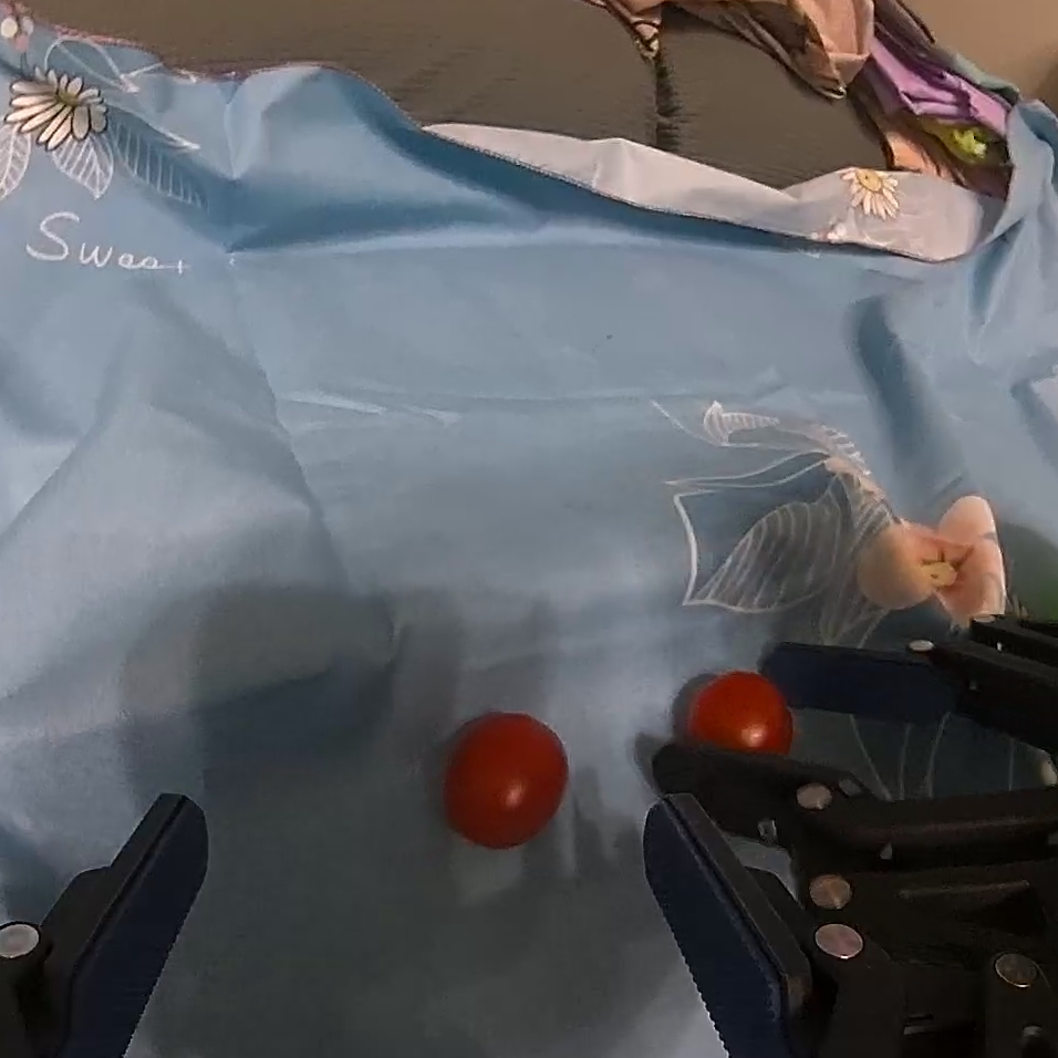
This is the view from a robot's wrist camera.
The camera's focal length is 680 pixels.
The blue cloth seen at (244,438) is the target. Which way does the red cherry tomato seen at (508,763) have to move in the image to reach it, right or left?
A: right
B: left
B
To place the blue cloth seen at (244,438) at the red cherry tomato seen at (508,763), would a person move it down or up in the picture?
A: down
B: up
A
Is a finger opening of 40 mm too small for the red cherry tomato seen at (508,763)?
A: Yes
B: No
B
